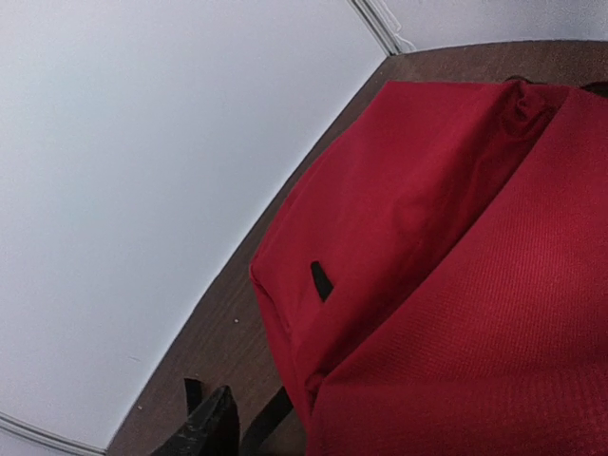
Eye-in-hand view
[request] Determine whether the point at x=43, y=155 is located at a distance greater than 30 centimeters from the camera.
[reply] Yes.
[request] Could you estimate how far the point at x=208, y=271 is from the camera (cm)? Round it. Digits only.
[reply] 58
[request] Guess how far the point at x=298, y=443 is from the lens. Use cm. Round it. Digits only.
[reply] 27
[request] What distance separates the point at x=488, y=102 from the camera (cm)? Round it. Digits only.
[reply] 18
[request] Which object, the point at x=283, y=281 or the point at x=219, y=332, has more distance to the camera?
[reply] point at x=219, y=332
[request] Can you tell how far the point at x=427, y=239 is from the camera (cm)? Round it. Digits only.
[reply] 18
